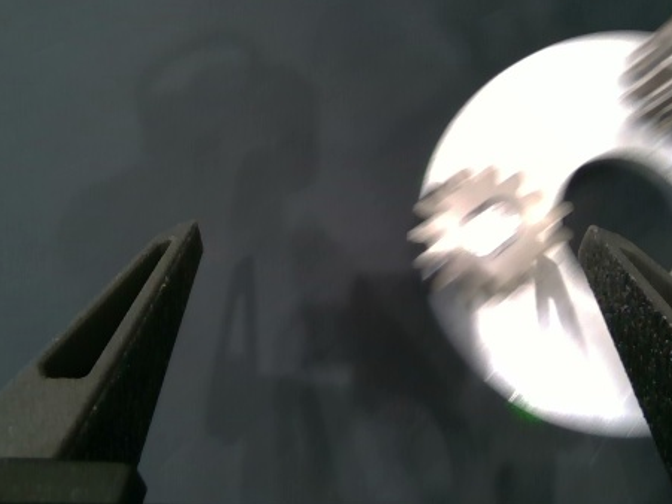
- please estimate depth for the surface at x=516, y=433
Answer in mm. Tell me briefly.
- Depth: 171 mm.
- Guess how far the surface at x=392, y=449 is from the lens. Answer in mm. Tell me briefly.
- Close to 172 mm.
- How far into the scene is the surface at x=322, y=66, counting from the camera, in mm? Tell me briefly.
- Maybe 190 mm.
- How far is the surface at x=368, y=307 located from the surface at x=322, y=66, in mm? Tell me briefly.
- About 96 mm, straight-line.
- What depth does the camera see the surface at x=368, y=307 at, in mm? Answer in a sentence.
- It's about 178 mm away.
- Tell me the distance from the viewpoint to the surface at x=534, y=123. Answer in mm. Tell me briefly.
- Close to 179 mm.
